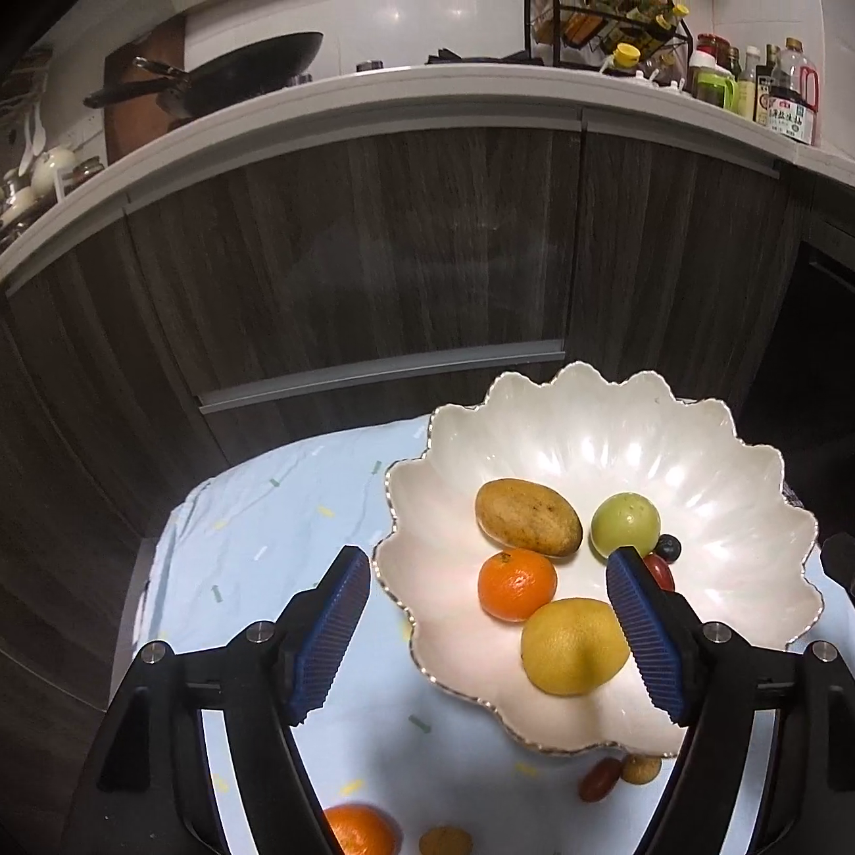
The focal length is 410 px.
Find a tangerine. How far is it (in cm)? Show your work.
Location: (516, 580)
Edge pixels: (477, 585), (556, 585)
Size in pixels = 556 − 477 = 79 px
Physical size ≈ 4.5 cm
Depth = focal length × physical size ÷ size in pixels = 410 × 4.5 ÷ 79 = 23.4 cm
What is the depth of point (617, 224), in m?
0.458
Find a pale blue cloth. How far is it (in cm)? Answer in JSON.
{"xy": [260, 529], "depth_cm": 28.4}
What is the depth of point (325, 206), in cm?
37.9
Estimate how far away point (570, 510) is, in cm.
26.2
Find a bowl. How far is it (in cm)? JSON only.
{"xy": [589, 437], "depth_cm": 32.3}
